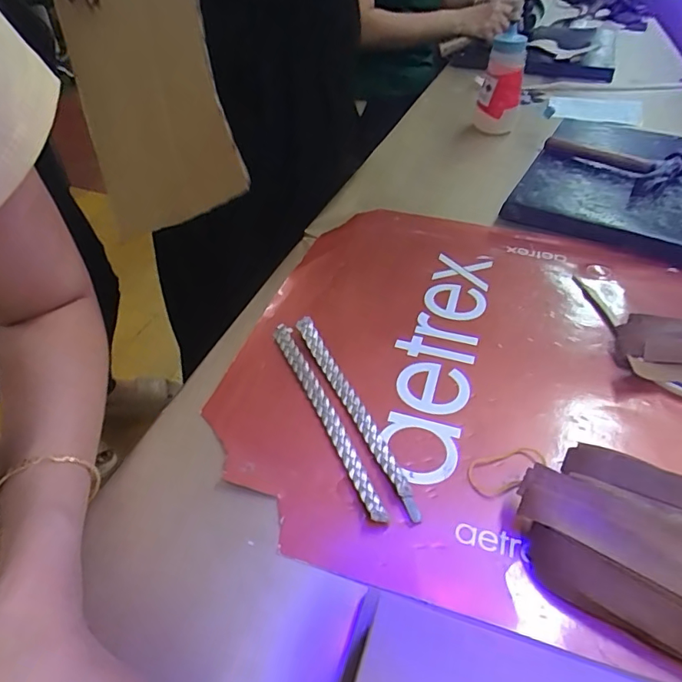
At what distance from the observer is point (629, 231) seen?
518 mm

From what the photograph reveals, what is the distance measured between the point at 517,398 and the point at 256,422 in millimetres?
195

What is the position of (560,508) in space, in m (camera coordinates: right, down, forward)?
(0.125, 0.095, 0.282)

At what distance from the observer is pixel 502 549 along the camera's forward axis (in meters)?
0.29

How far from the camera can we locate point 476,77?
907 millimetres

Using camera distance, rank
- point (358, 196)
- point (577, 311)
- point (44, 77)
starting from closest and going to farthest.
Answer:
1. point (44, 77)
2. point (577, 311)
3. point (358, 196)

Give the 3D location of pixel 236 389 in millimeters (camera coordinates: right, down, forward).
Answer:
(-82, 37, 384)

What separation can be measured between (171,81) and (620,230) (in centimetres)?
45.5

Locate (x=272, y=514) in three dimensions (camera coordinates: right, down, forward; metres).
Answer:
(-0.043, 0.108, 0.308)

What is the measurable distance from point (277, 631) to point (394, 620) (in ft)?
0.32

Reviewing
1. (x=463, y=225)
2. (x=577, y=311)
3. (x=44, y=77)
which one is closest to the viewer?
(x=44, y=77)

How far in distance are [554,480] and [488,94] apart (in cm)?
63.7

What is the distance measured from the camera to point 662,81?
90.6cm

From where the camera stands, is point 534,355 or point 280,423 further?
point 534,355

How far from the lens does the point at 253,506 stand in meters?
0.31

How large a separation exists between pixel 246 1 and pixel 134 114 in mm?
212

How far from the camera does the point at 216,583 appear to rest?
28.3cm

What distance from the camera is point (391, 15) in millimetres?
964

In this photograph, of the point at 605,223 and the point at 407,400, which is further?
the point at 605,223

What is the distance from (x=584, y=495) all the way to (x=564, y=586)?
51 millimetres

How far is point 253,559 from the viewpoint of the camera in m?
0.29

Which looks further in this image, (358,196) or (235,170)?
(358,196)

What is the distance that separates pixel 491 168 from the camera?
2.358 feet
